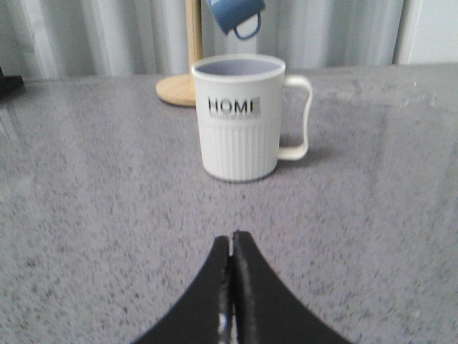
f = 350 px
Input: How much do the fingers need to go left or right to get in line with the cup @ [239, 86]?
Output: 0.008 metres to the right, more or less.
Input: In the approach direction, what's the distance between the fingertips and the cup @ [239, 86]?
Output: That'd be 0.173 metres.
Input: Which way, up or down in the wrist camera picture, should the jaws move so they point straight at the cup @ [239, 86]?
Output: I'd say up.
